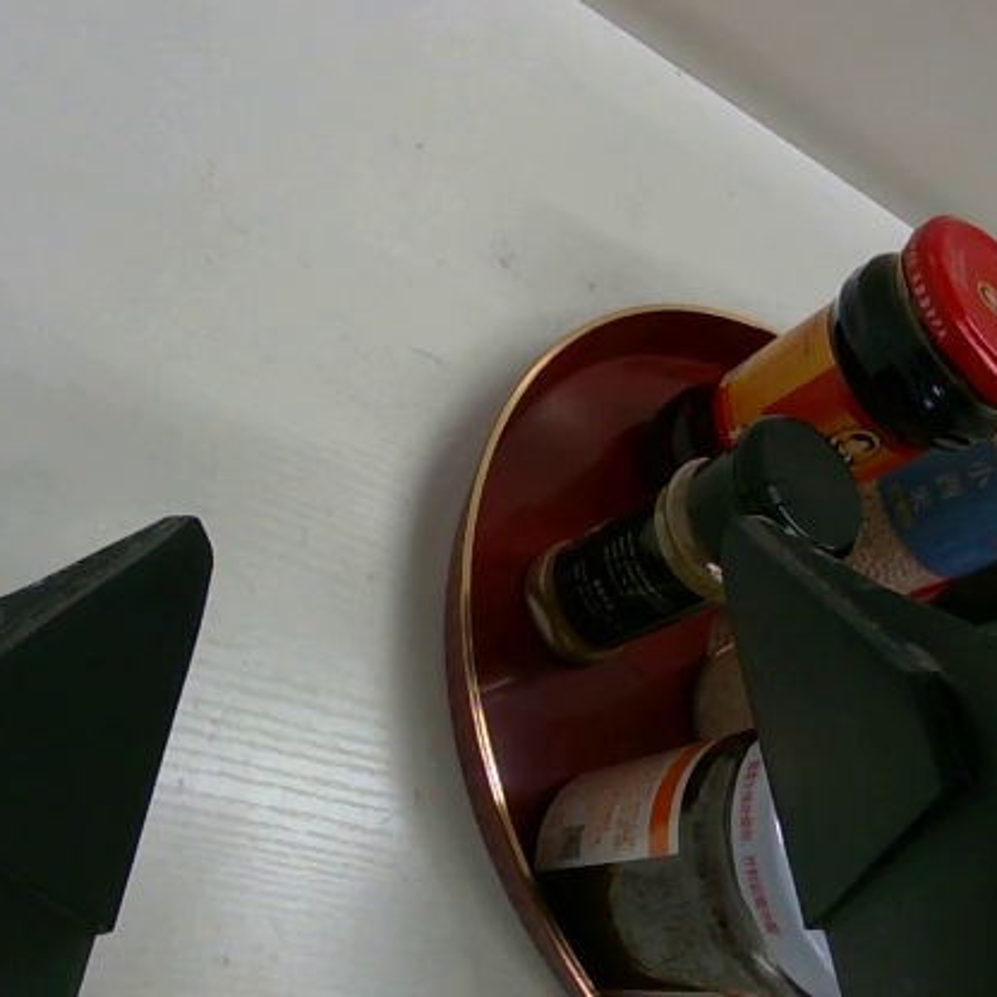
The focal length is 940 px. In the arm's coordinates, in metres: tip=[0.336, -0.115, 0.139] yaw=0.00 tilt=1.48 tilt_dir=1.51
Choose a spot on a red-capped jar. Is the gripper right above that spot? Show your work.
Red-capped jar: at (935, 343)
Going straight down, the gripper lands at: (204, 727)
Error right in the image ≈ 0.147 m
Error up in the image ≈ 0.097 m
Image right, in the arm's axes = (cos(yaw), sin(yaw)) = (cos(0.00), sin(0.00)) = (1.000, 0.000)
Image up, in the arm's axes = (-sin(yaw), cos(yaw)) = (0.000, 1.000)
Move = error right × image right + error up × image up = 0.147 × (1.000, 0.000) + 0.097 × (0.000, 1.000) = (0.147, 0.097) m
New position = tip + move = (0.336, -0.115) + (0.147, 0.097) = (0.483, -0.018) m
Length of the move = √(0.147² + 0.097²) = 0.176 m
Lined up (within 0.02 m)? 0.176 ≥ 0.02, so no
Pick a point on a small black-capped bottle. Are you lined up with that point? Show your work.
Small black-capped bottle: at (607, 588)
Going straight down, the gripper lands at: (204, 727)
Error right in the image ≈ 0.099 m
Error up in the image ≈ 0.046 m
Image right, in the arm's axes = (cos(yaw), sin(yaw)) = (cos(0.00), sin(0.00)) = (1.000, 0.000)
Image up, in the arm's axes = (-sin(yaw), cos(yaw)) = (0.000, 1.000)
Move = error right × image right + error up × image up = 0.099 × (1.000, 0.000) + 0.046 × (0.000, 1.000) = (0.099, 0.046) m
New position = tip + move = (0.336, -0.115) + (0.099, 0.046) = (0.435, -0.069) m
Length of the move = √(0.099² + 0.046²) = 0.109 m
Lined up (within 0.02 m)? 0.109 ≥ 0.02, so no
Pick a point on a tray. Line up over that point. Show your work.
Tray: at (538, 720)
Going straight down, the gripper lands at: (204, 727)
Error right in the image ≈ 0.100 m
Error up in the image ≈ 0.016 m
Image right, in the arm's axes = (cos(yaw), sin(yaw)) = (cos(0.00), sin(0.00)) = (1.000, 0.000)
Image up, in the arm's axes = (-sin(yaw), cos(yaw)) = (0.000, 1.000)
Move = error right × image right + error up × image up = 0.100 × (1.000, 0.000) + 0.016 × (0.000, 1.000) = (0.100, 0.016) m
New position = tip + move = (0.336, -0.115) + (0.100, 0.016) = (0.436, -0.099) m
Length of the move = √(0.100² + 0.016²) = 0.101 m
Lined up to begin with (within 0.02 m)? 0.101 ≥ 0.02, so no
